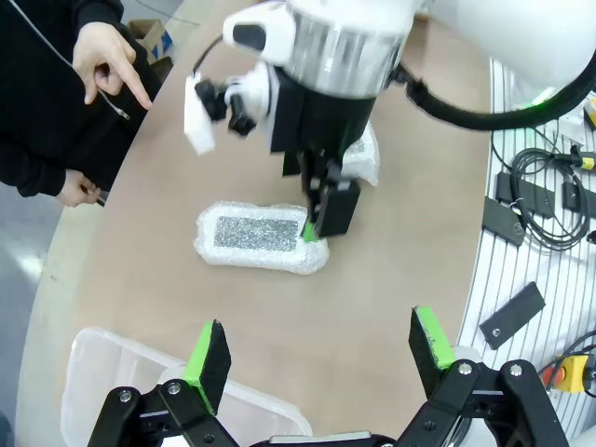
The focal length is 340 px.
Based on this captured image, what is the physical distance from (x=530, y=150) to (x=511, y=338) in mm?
412

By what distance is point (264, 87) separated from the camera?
8.71 inches

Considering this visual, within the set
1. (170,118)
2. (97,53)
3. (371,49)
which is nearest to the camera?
(371,49)

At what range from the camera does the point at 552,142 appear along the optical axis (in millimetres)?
632

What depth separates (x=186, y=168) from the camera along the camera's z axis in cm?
52.2

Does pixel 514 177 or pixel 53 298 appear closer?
pixel 514 177

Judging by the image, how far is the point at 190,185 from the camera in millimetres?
514

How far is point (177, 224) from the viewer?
500 mm

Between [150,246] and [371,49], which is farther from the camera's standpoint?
[150,246]

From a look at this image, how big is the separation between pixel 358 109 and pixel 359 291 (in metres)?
0.288

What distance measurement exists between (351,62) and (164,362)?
1.204ft

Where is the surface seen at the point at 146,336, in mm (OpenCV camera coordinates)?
(-230, 165, 460)

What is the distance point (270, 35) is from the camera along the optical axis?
0.662 feet

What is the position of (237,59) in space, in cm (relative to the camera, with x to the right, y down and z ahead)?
(-11.1, -31.6, 57.0)

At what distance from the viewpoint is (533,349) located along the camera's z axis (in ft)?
1.740

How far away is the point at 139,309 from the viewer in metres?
0.471

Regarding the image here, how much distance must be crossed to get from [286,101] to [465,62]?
1.656ft

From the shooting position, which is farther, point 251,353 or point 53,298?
point 53,298

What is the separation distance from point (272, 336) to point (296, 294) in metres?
0.068

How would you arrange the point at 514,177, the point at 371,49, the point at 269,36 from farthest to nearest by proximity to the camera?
the point at 514,177
the point at 269,36
the point at 371,49

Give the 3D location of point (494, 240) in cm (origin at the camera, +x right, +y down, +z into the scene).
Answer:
(39.2, 2.5, 59.0)

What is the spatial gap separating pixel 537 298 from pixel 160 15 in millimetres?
2475

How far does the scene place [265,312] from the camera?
45.7 cm
